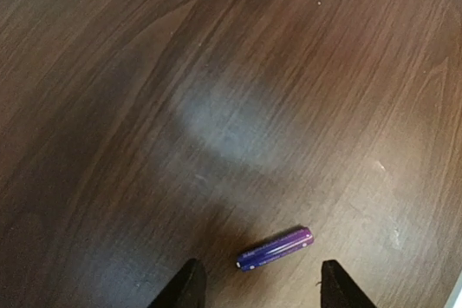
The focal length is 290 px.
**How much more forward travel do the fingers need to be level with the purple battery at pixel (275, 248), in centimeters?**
4.5 cm

